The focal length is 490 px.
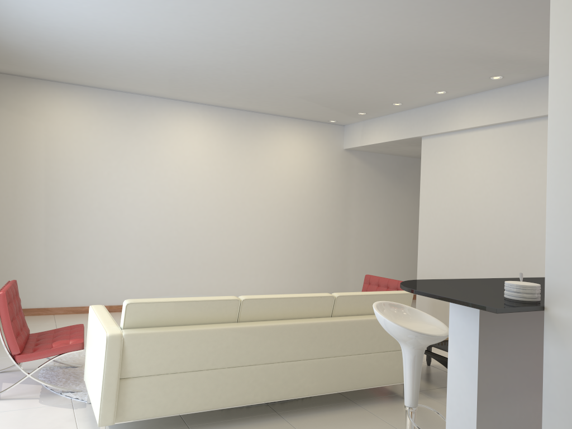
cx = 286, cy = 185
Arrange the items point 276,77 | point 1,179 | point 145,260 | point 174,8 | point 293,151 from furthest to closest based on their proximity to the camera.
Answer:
point 293,151
point 145,260
point 1,179
point 276,77
point 174,8

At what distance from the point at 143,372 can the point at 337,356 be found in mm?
1466

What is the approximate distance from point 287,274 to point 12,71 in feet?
16.6

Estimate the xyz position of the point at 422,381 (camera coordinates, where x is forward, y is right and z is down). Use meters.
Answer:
(4.71, 1.30, 1.87)

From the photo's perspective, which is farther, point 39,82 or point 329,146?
point 329,146

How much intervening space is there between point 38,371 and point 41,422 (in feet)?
3.74

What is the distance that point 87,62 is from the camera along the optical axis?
19.2 feet

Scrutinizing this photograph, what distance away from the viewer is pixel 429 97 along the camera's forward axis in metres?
6.67

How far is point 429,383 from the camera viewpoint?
4659 millimetres

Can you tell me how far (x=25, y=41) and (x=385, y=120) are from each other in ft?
17.0

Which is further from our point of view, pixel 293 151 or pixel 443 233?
pixel 293 151

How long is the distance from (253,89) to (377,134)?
245 cm

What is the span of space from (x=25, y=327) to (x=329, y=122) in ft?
19.5

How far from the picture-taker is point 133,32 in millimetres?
4777

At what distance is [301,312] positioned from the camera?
12.1 ft

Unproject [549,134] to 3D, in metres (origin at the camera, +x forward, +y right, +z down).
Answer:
(1.96, 1.05, -0.20)

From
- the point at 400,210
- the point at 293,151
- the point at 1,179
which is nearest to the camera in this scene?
the point at 1,179

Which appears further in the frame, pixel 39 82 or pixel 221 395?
pixel 39 82

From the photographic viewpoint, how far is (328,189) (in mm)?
8804

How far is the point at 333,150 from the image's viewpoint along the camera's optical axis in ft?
29.1

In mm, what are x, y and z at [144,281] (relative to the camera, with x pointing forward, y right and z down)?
(7295, -2089, 1415)

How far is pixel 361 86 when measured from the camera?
6317 millimetres

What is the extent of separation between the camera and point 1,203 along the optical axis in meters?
6.49
